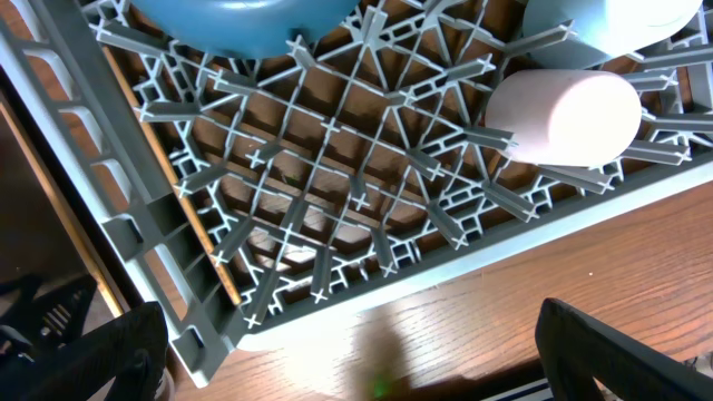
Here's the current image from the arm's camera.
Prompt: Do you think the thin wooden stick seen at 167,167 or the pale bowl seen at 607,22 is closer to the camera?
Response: The pale bowl.

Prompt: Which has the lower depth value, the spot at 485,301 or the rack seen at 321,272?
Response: The rack seen at 321,272.

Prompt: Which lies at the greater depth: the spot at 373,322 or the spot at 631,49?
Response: The spot at 373,322.

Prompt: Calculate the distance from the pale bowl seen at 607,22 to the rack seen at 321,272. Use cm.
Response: 25.4 cm.

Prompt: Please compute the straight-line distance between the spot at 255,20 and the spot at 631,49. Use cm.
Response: 23.7 cm.

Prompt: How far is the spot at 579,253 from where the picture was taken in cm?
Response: 35.9 cm.

